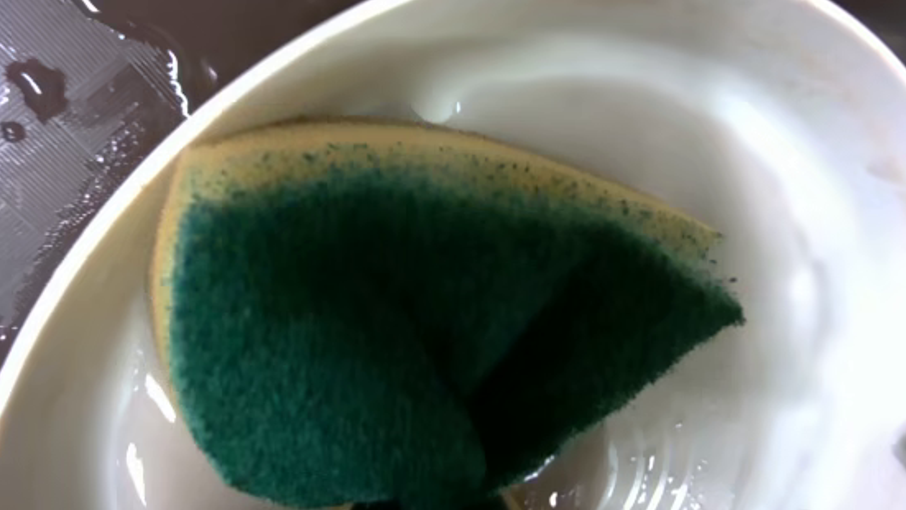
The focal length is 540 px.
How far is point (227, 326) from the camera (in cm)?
8.0
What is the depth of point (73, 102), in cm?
6.9
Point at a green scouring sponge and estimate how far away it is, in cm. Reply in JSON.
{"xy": [426, 293], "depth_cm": 8.8}
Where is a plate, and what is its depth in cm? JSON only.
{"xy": [737, 102], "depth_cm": 10.3}
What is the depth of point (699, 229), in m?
0.107
